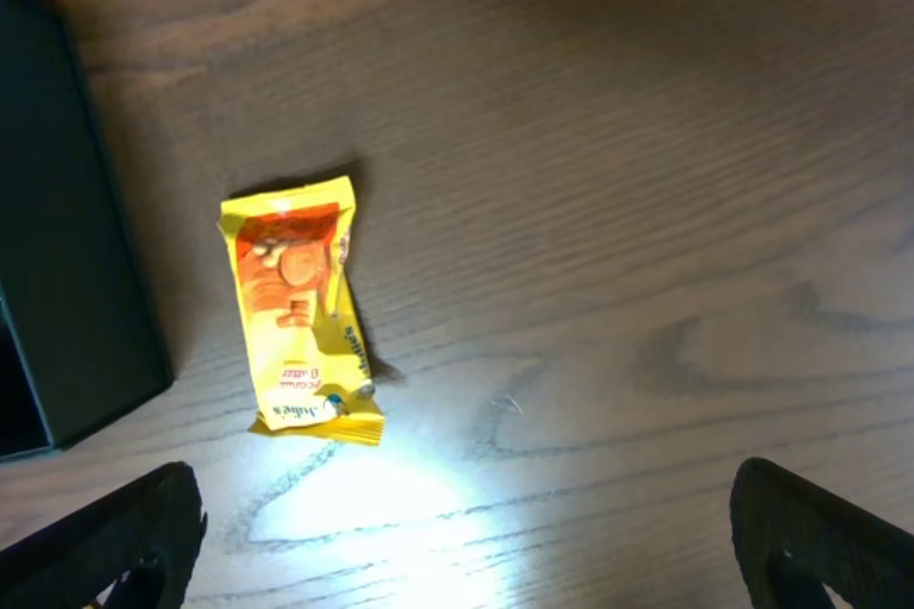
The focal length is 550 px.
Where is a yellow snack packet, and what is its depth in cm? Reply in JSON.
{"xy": [283, 227], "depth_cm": 24.2}
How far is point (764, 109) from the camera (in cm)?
25.3
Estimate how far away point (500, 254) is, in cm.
26.4
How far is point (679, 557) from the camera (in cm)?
28.7
